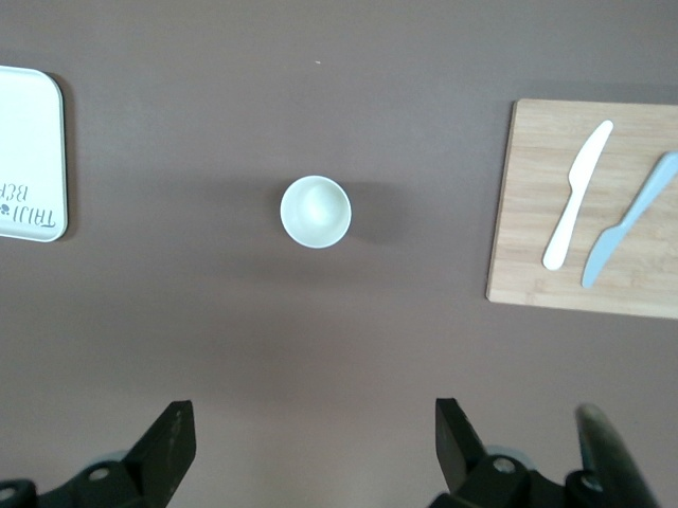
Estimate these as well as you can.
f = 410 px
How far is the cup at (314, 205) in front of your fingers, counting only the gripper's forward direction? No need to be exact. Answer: approx. 0.33 metres
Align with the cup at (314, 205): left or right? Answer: left
